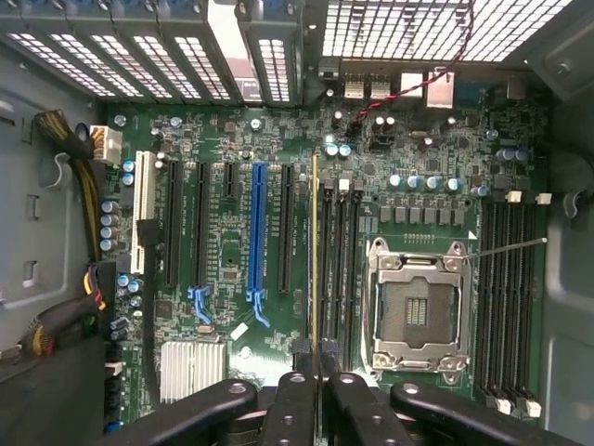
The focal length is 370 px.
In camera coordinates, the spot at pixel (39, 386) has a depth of 18.4 centimeters.
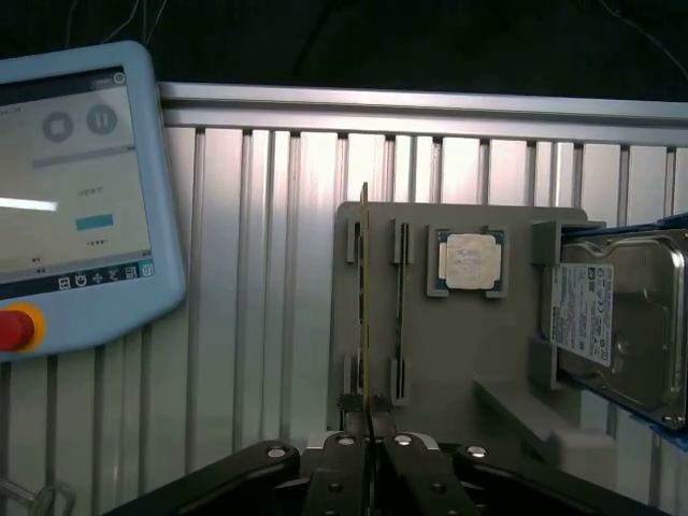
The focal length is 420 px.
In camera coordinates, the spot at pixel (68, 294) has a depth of 31.6 centimeters.
